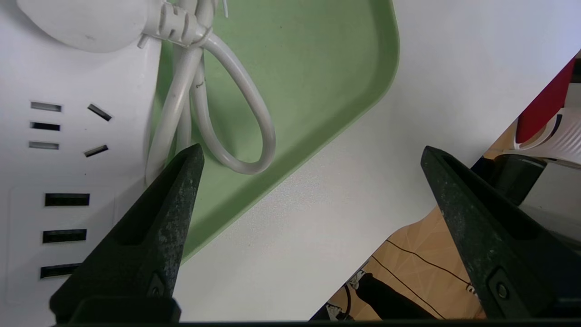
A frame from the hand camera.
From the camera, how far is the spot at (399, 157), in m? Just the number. 0.256
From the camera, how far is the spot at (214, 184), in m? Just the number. 0.165
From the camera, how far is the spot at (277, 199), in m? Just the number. 0.196
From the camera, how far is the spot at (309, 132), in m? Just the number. 0.193
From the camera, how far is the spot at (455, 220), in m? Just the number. 0.097
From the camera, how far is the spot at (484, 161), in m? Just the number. 0.355
